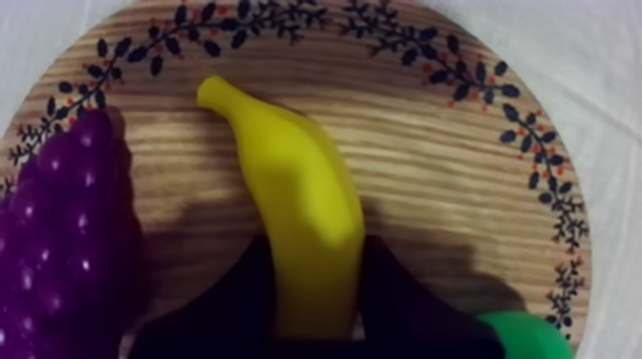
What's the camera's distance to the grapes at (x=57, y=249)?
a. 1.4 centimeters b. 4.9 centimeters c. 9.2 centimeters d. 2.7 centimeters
c. 9.2 centimeters
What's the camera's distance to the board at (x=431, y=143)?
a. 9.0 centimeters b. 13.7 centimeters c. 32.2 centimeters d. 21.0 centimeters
b. 13.7 centimeters
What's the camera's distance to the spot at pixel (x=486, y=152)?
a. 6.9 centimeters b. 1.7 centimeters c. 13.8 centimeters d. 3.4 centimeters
c. 13.8 centimeters
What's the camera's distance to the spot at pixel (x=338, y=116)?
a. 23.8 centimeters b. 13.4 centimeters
b. 13.4 centimeters
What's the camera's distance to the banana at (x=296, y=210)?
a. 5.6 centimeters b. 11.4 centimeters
b. 11.4 centimeters
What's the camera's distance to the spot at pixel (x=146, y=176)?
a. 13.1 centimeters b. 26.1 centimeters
a. 13.1 centimeters
